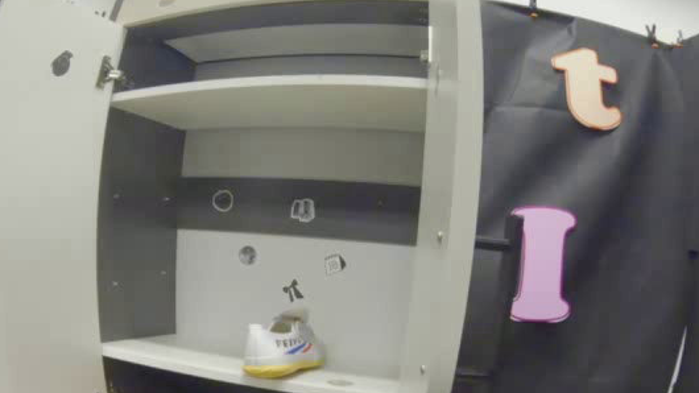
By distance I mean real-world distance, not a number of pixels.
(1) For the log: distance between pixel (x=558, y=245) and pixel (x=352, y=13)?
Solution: 72.2 cm
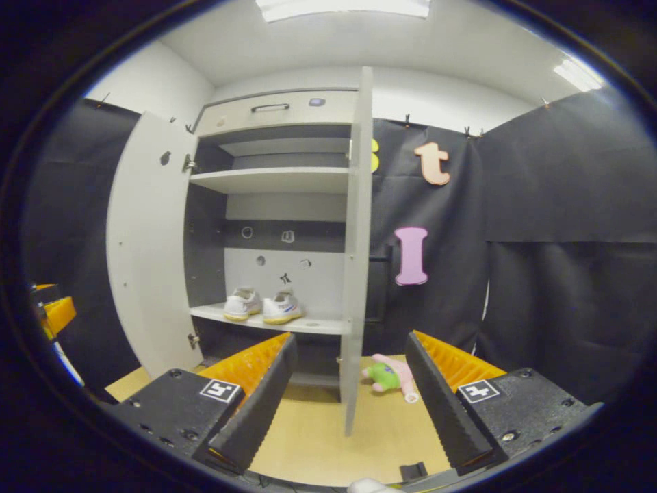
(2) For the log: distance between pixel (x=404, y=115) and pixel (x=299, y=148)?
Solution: 75.9 cm
